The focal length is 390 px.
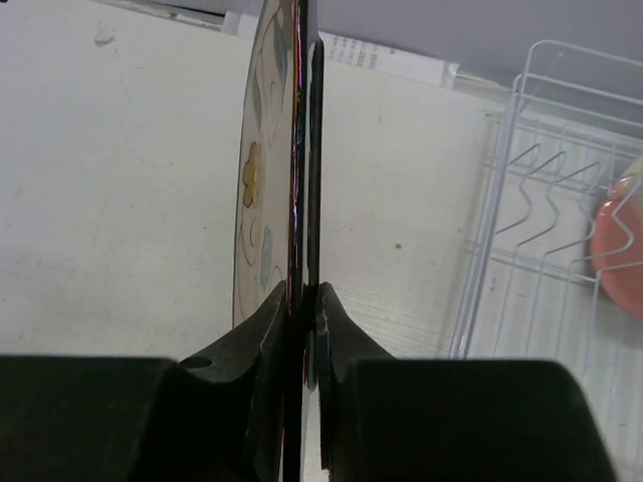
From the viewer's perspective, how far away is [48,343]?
42.2 cm

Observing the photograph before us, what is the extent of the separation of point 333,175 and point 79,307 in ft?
1.055

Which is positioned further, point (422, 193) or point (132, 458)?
point (422, 193)

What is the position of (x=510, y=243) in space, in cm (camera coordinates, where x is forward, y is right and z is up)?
(44.5, 21.5, 0.4)

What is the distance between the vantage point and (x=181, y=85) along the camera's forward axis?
499 millimetres

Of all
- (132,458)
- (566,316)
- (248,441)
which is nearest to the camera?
(132,458)

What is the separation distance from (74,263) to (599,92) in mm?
651

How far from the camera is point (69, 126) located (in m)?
0.487

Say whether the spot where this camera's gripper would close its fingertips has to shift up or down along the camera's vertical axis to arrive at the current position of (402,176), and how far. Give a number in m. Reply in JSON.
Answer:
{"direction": "up", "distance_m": 0.100}

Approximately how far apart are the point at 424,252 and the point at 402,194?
0.073 meters

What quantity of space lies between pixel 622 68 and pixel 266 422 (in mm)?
565

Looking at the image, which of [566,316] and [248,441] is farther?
[566,316]

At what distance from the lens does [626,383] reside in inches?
16.04

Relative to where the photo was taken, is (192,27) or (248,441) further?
(192,27)

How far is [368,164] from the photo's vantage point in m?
0.471

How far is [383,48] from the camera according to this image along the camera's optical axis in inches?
20.52

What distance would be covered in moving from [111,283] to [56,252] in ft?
0.253

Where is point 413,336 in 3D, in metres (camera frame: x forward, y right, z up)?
(0.421, 0.098, -0.096)

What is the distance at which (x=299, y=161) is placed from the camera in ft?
0.381

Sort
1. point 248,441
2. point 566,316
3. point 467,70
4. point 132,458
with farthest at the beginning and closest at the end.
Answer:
point 467,70 > point 566,316 > point 248,441 > point 132,458

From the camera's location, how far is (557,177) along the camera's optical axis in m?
0.462

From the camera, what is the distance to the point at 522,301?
0.429m

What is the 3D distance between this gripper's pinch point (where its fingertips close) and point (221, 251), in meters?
0.315

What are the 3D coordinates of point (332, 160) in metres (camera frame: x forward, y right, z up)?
(0.472, 0.012, 0.104)

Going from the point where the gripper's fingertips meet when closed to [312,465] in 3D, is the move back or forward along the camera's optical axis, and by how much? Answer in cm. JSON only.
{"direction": "forward", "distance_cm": 24.2}

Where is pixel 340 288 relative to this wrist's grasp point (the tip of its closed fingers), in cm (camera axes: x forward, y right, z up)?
(28.5, 2.6, -2.9)

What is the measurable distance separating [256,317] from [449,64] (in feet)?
1.714
